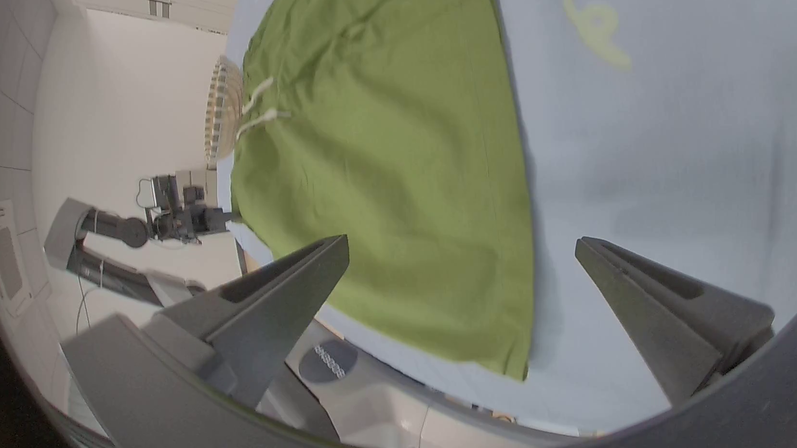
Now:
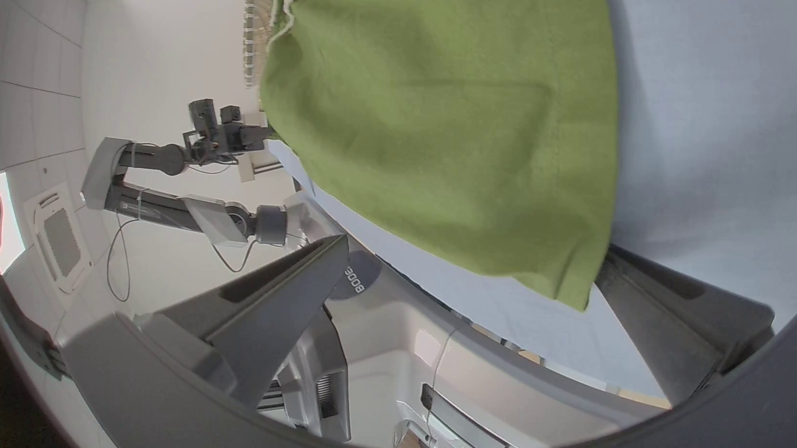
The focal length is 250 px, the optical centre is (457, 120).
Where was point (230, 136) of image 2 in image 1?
[195, 218]
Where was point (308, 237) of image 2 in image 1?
hidden
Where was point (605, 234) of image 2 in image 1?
[528, 338]
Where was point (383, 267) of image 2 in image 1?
[359, 355]
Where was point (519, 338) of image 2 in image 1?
[487, 402]
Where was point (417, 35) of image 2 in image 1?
[402, 197]
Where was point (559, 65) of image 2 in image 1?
[500, 244]
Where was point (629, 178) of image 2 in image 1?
[543, 305]
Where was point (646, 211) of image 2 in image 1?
[555, 322]
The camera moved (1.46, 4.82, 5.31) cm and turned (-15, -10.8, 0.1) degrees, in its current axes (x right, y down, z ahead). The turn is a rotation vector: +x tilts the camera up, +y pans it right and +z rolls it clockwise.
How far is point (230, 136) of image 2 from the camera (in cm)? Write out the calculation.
In image 1: (195, 218)
Lens distortion: too large to triangulate
Depth ~ 36.7 cm
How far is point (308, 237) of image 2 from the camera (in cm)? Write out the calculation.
In image 1: hidden, so can't triangulate
Depth ~ 39.1 cm
